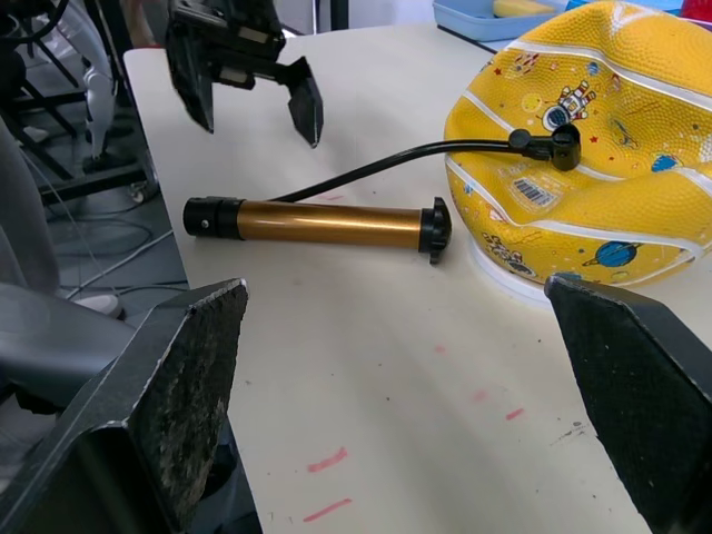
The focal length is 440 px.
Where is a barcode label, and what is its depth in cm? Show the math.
Position in the image: (537, 195)
Edge pixels: (514, 181), (551, 203)
Size in the image = sqrt((551 - 514)^2 + (203 - 181)^2) = 43 px
True size: about 2.7 cm
Distance from the camera = focal length * true size / size in the image = 440 * 2.7 / 43 = 27.6 cm
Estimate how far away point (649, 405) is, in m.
0.068
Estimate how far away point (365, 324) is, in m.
0.268
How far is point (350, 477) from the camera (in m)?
0.199
